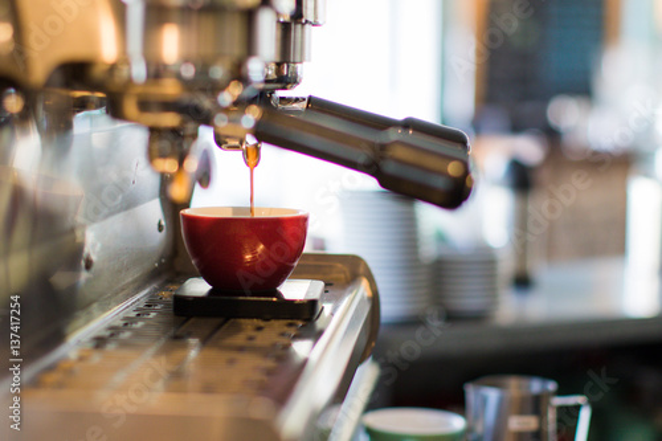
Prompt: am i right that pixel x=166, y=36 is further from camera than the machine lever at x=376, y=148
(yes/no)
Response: no

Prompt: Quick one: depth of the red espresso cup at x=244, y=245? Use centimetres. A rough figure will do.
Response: 86 cm

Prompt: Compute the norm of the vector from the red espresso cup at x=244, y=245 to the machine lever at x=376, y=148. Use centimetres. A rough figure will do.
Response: 11 cm

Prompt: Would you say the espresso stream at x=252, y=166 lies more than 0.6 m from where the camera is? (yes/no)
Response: yes

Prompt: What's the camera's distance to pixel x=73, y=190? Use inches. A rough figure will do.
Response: 32 in

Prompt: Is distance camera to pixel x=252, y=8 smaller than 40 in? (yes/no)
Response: yes

